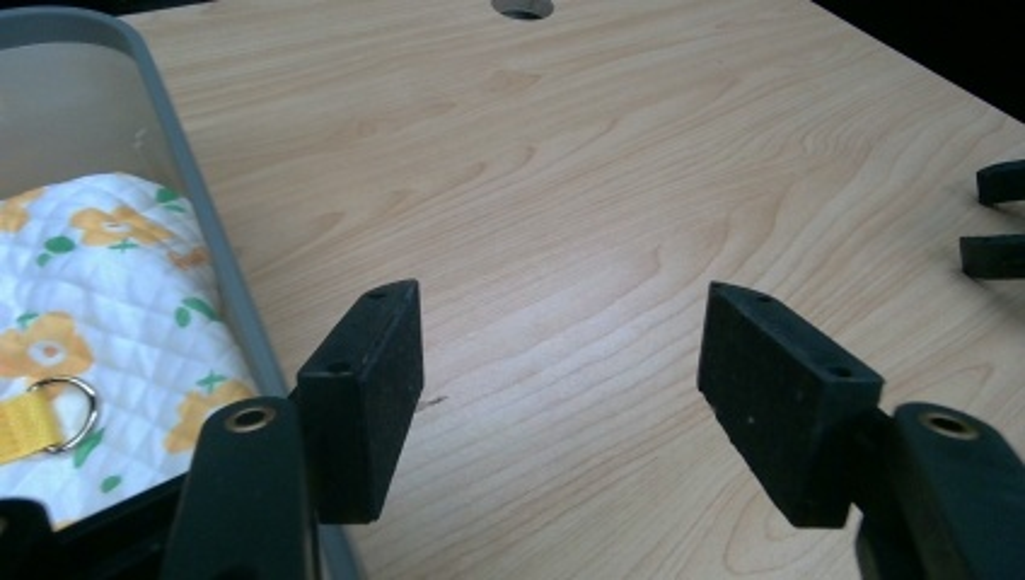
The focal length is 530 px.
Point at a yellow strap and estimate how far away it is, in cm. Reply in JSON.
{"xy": [30, 428], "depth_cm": 16.4}
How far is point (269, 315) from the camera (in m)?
0.228
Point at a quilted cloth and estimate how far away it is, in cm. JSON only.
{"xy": [112, 320], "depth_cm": 17.4}
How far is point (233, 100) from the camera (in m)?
0.311
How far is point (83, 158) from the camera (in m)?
0.225
